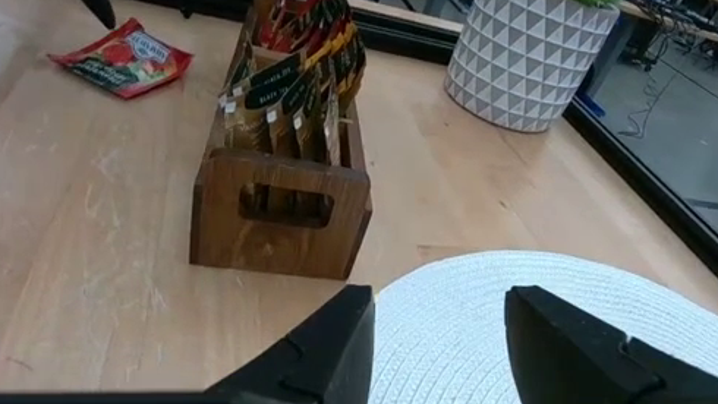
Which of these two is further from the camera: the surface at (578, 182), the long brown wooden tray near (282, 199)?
The surface at (578, 182).

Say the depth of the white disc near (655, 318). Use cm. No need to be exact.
28 cm.

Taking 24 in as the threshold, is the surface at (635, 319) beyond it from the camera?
No.

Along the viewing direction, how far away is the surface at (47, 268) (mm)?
207 mm.

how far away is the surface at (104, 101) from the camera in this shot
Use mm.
315 mm.

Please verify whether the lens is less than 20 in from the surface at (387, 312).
Yes.

